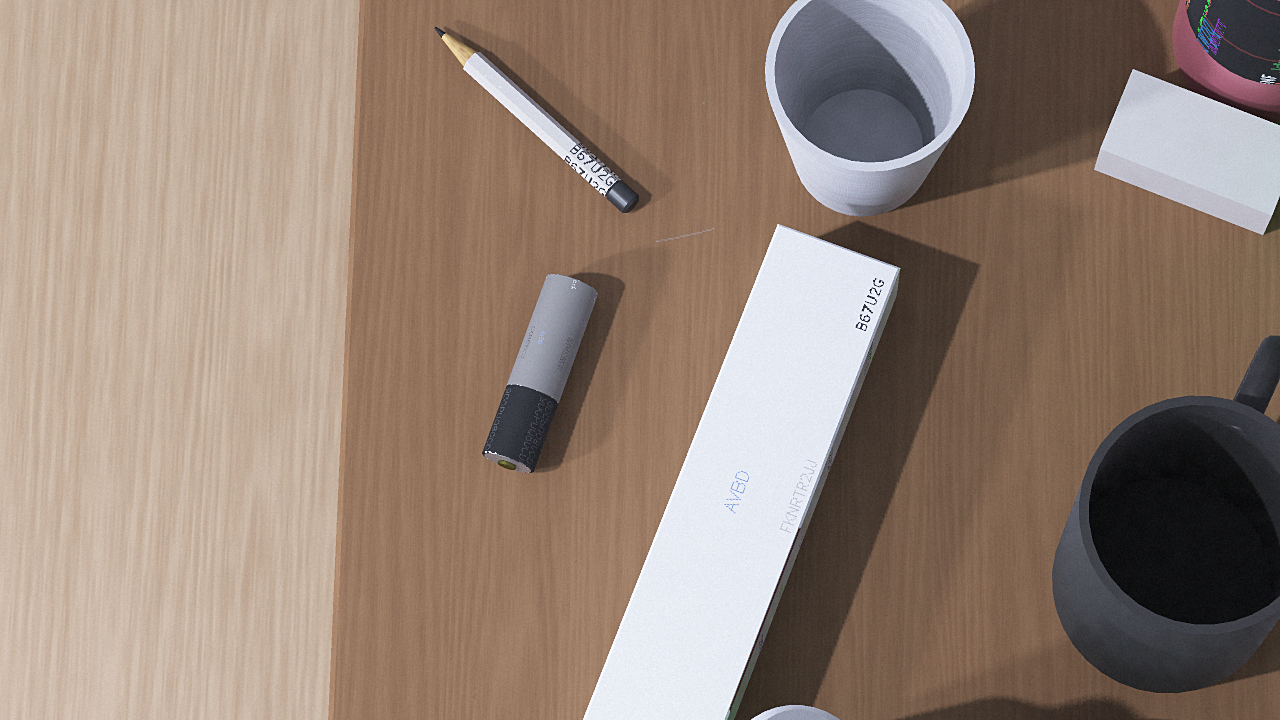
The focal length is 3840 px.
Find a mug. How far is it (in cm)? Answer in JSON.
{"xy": [1178, 539], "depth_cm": 126.6}
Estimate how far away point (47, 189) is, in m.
2.187
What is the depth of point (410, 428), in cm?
128.6
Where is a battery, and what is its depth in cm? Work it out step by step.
Pixel: (540, 373)
Edges: (506, 467), (574, 279)
Size in the image = √((574 - 506)² + (467 - 279)²) = 200 px
True size ≈ 6.7 cm
Distance from the camera = focal length · true size / size in the image = 3840 · 6.7 / 200 = 128.6 cm
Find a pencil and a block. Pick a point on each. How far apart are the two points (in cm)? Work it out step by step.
Pencil: pixel (543, 125), depth ≈ 130.4 cm
Block: pixel (1194, 152), depth ≈ 128.0 cm
Offset in the image plane ≈ 21.8 cm
Depth offset = 130.4 - 128.0 = 2.4 cm
Straight-line distance = √(offset in the image plane² + depth offset²) = √(21.8² + 2.4²) = 21.9 cm
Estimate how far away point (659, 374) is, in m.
1.289
